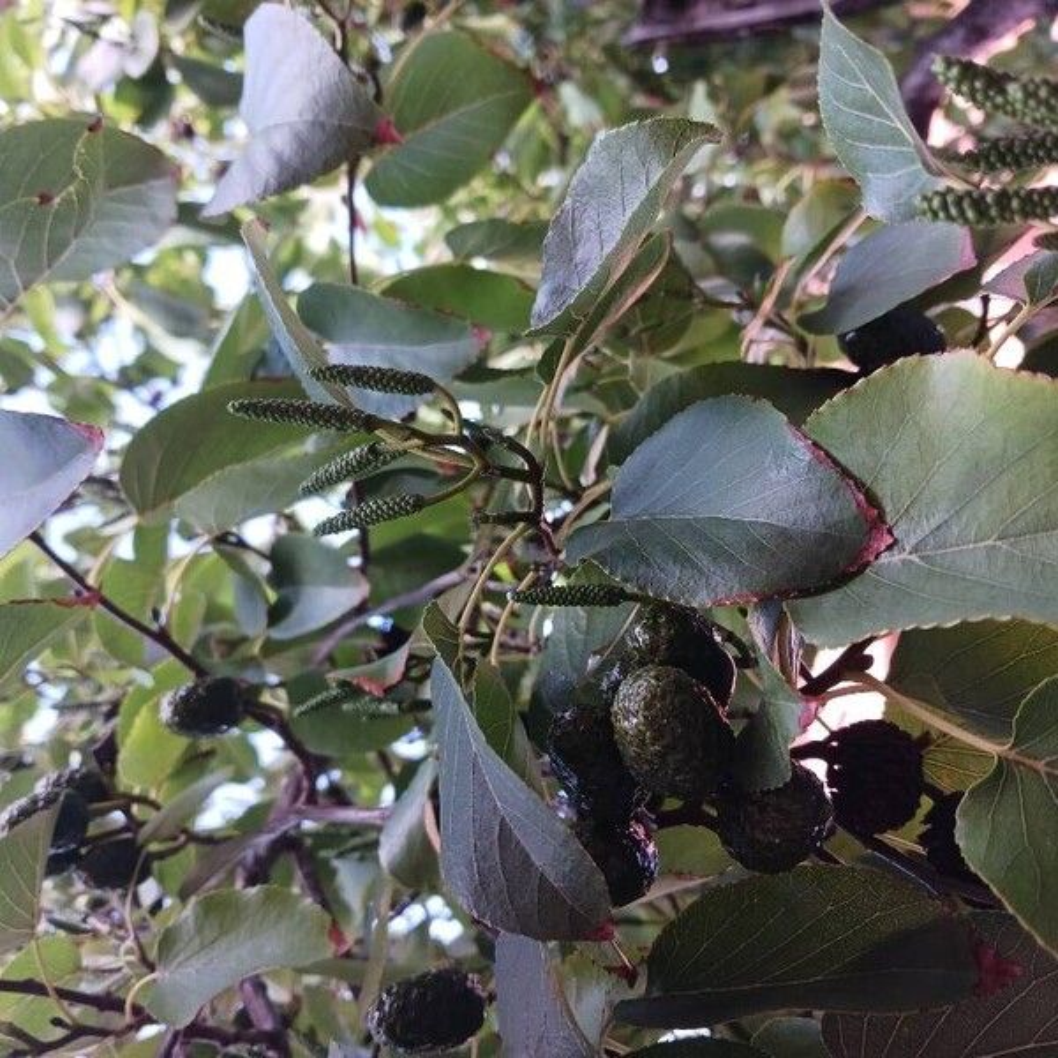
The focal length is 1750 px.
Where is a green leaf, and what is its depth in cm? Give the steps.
Location: (804, 951)
Edges: (649, 965), (967, 933)
Apparent size = √((967 − 649)² + (965 − 933)²) = 320 px
Actual size ≈ 5.2 cm
Depth = focal length × actual size ÷ apparent size = 1750 × 5.2 ÷ 320 = 28.4 cm
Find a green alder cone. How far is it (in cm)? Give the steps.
Location: (672, 649)
Edges: (619, 642), (732, 660)
Apparent size = √((732 − 619)² + (660 − 642)²) = 114 px
Actual size ≈ 1.9 cm
Depth = focal length × actual size ÷ apparent size = 1750 × 1.9 ÷ 114 = 29.2 cm
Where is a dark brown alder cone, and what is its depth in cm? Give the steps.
Location: (429, 1013)
Edges: (367, 1027), (485, 997)
Apparent size = √((485 − 367)² + (1027 − 997)²) = 122 px
Actual size ≈ 2.3 cm
Depth = focal length × actual size ÷ apparent size = 1750 × 2.3 ÷ 122 = 33.0 cm
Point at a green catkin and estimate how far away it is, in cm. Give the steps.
Location: (302, 413)
Edges: (228, 406), (376, 422)
Apparent size = √((376 − 228)² + (422 − 406)²) = 149 px
Actual size ≈ 2.5 cm
Depth = focal length × actual size ÷ apparent size = 1750 × 2.5 ÷ 149 = 29.4 cm
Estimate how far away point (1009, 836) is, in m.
0.270
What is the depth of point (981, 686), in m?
0.301
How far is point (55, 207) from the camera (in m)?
0.397
